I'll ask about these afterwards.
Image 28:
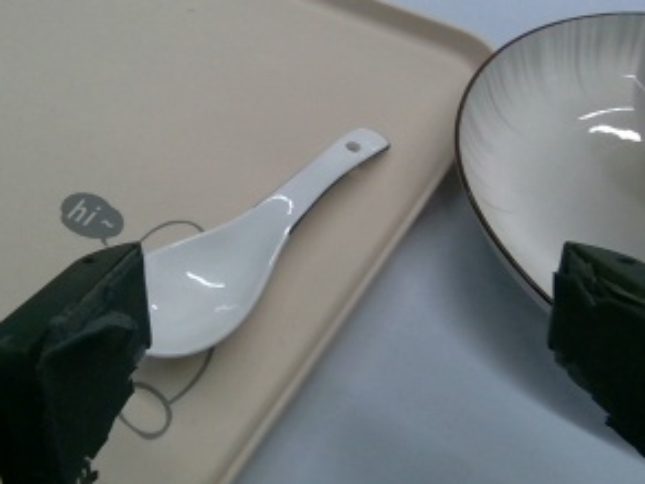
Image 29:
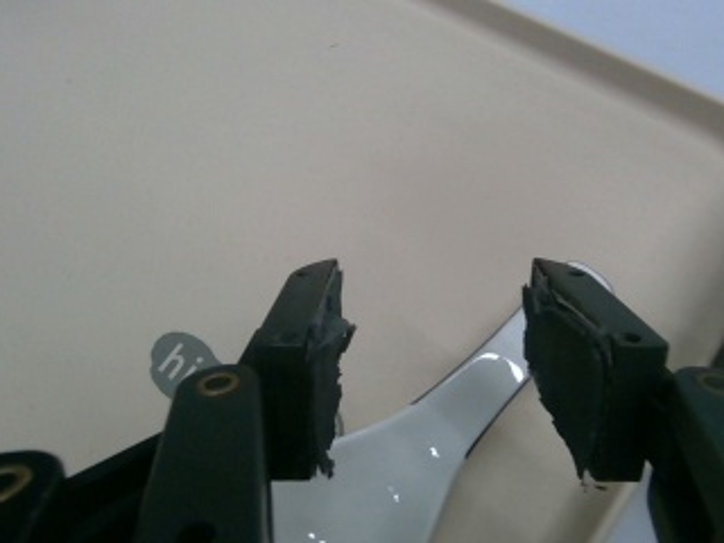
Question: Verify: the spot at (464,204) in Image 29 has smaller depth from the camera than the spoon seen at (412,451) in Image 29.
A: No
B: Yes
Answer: A

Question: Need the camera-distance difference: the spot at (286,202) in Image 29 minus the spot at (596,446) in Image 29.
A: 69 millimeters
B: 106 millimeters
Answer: B

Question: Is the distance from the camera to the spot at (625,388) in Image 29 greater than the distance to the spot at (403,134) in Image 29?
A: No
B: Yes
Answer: A

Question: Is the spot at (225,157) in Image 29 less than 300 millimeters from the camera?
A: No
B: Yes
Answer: B

